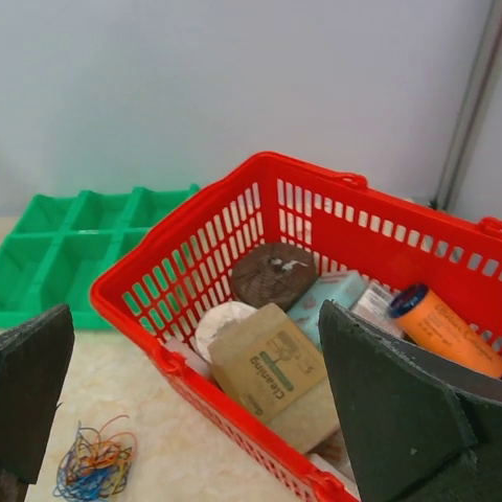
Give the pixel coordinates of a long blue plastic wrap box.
not in the image
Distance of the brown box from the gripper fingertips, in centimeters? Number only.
31.5
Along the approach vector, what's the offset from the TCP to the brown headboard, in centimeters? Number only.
no brown headboard in view
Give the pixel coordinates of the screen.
not in this picture
